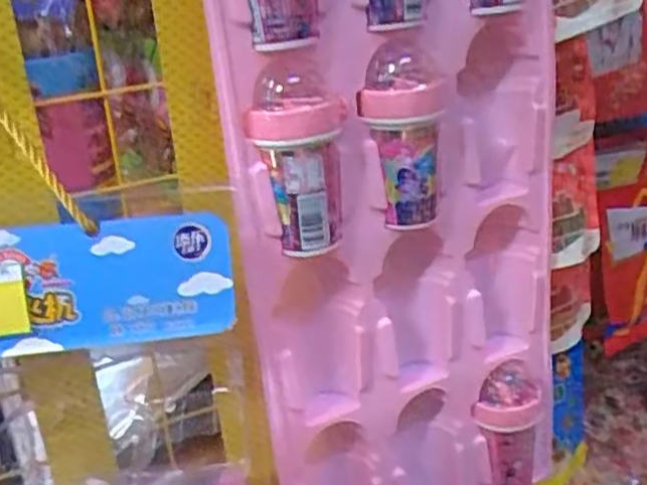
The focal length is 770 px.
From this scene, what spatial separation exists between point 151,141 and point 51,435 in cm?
20.1

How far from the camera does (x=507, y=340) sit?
1.894 feet

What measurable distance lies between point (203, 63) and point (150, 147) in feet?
0.34

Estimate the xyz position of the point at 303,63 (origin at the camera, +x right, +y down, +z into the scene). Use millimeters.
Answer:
(-12, -103, 440)

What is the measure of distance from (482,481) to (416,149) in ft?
0.92

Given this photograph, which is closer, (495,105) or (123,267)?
(123,267)

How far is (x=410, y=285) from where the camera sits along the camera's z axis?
1.713 feet

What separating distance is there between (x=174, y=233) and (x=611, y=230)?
0.60 m

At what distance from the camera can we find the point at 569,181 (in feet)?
1.87

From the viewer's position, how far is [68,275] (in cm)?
40.8

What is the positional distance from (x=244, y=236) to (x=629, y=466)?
769 mm

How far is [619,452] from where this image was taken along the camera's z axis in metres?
1.01

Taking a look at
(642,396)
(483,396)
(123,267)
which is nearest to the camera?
(123,267)

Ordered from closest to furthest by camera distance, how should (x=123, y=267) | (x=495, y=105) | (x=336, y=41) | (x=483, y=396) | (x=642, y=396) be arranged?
(x=123, y=267)
(x=336, y=41)
(x=495, y=105)
(x=483, y=396)
(x=642, y=396)

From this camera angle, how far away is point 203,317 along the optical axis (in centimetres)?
42.4

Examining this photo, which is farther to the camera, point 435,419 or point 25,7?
point 435,419

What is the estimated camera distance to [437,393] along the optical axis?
0.56 m

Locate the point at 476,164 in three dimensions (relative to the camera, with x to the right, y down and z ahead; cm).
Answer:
(10.1, -5.1, 50.3)

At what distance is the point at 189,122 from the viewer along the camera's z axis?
467mm

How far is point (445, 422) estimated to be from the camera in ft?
1.88

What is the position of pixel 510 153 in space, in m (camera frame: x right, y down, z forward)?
(0.128, -0.061, 0.525)

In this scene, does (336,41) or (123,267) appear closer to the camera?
(123,267)

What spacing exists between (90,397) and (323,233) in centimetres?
18.9
